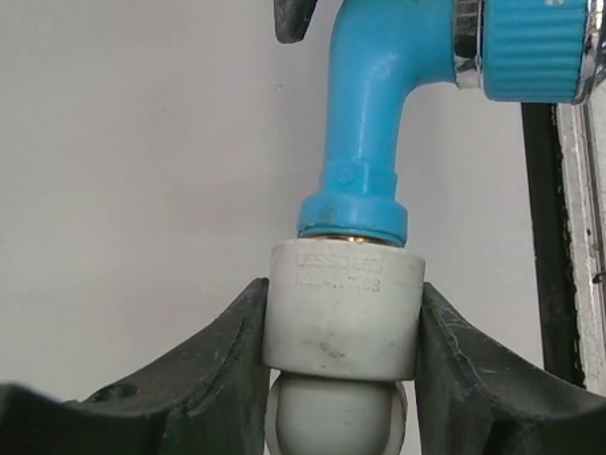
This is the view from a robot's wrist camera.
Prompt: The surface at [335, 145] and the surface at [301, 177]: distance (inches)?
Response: 10.7 inches

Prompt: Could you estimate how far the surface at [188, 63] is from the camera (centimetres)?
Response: 45.4 centimetres

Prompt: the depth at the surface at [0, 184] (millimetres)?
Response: 548 millimetres

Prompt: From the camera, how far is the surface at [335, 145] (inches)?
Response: 4.9 inches

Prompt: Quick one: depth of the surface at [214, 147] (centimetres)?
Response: 43.3 centimetres

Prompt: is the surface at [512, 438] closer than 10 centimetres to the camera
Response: yep

